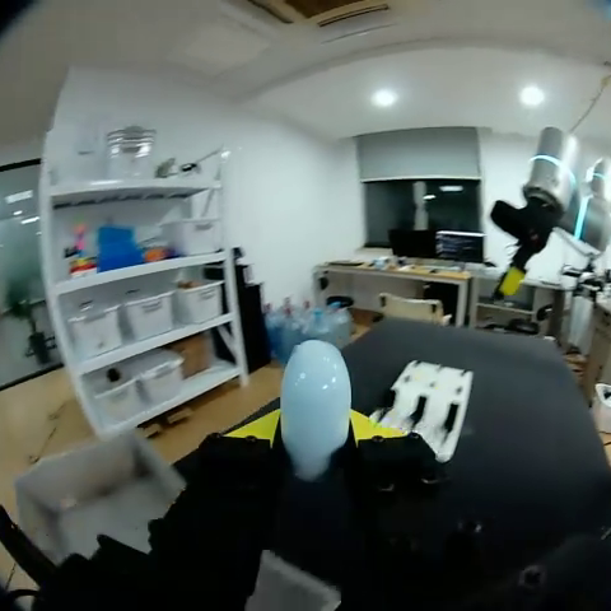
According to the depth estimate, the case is nine centimetres from the camera.
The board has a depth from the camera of forty-eight centimetres.
